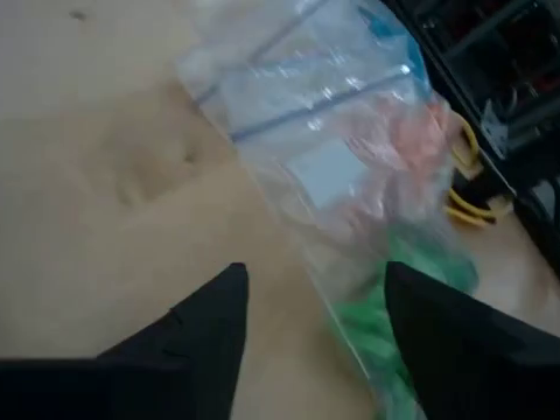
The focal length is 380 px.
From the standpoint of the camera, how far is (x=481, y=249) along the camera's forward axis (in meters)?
0.330

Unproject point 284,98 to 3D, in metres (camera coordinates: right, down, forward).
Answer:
(0.002, -0.062, 0.211)

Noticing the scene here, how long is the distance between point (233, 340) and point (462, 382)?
4.8 cm

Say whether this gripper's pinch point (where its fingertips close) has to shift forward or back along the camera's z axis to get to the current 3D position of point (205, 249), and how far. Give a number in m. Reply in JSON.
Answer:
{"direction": "forward", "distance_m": 0.029}

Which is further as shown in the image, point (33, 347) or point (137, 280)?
point (137, 280)

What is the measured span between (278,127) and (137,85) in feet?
0.243

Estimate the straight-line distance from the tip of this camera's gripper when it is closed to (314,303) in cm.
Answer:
5.7

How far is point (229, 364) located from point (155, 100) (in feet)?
0.368

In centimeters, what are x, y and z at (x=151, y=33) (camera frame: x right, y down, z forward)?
(-5.8, -7.9, 16.9)

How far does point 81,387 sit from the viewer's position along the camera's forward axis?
35 millimetres

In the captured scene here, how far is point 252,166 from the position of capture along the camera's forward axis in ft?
0.574

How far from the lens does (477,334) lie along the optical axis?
0.065m

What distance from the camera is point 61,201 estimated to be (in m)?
0.112

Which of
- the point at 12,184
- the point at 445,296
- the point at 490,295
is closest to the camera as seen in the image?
the point at 445,296

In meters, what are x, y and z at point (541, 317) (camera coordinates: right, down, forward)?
(0.255, 0.105, 0.360)

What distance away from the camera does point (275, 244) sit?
163 mm

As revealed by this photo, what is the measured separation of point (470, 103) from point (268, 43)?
370mm

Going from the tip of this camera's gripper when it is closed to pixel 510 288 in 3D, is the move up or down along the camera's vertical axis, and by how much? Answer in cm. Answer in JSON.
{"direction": "down", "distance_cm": 5.1}

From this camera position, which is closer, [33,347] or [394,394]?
[33,347]

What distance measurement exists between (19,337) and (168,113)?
9.7cm

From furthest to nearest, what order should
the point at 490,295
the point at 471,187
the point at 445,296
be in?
1. the point at 471,187
2. the point at 490,295
3. the point at 445,296

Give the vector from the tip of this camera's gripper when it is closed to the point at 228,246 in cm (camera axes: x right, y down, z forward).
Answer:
(-3.2, -0.6, 3.6)

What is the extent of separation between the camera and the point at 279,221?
171mm

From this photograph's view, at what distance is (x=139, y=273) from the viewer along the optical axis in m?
0.118

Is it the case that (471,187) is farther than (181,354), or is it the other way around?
(471,187)

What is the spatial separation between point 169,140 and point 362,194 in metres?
0.113

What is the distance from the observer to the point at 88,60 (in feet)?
0.460
